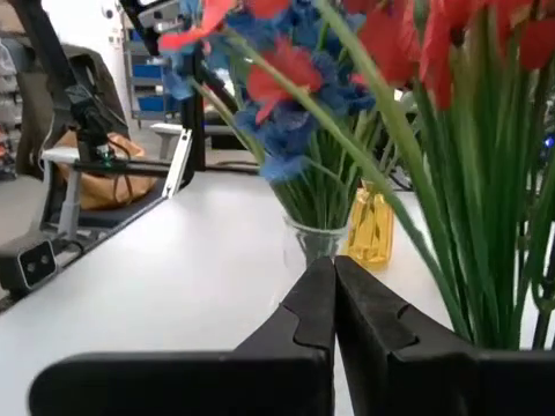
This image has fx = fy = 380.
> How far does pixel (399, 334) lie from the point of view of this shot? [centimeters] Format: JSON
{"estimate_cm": 6.1}
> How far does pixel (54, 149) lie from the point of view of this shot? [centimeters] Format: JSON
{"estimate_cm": 126.4}
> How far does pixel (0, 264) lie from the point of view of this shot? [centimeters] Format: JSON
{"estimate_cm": 37.9}
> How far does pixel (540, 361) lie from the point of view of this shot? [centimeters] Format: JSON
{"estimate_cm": 3.3}
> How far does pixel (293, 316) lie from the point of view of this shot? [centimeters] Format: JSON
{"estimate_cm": 6.9}
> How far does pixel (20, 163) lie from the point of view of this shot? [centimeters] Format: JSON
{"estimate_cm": 153.5}
